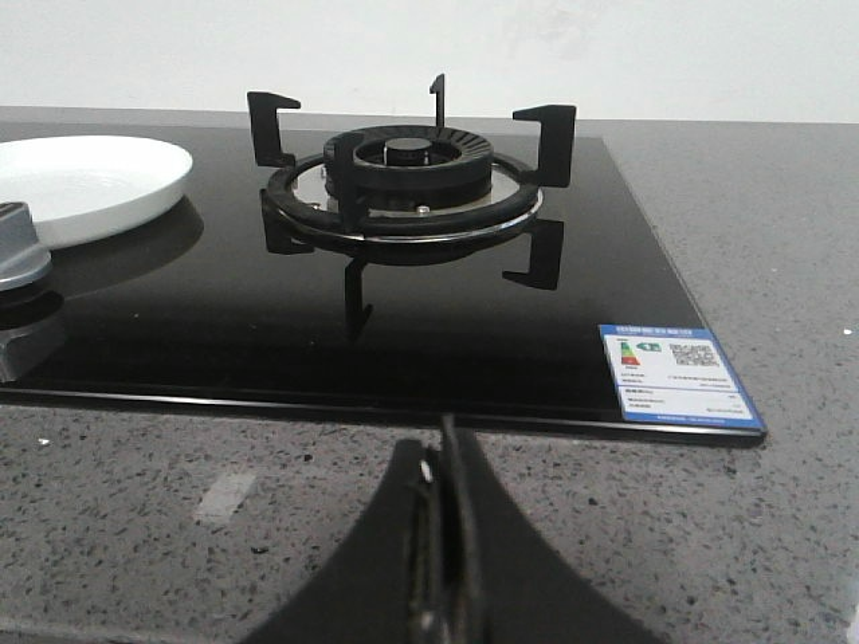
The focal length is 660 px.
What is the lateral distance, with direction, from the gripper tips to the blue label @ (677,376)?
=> Roughly 9.1 cm right.
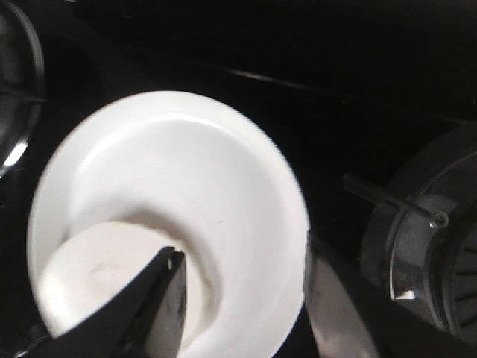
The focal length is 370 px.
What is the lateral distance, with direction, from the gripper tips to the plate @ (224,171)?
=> Roughly 1.1 cm left.
